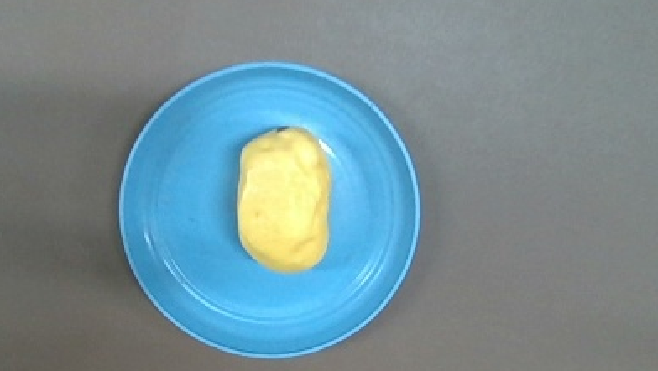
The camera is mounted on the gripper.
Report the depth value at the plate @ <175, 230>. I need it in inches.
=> Approximately 17.6 inches.
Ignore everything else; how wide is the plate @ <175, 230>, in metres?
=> It's about 0.197 metres across.
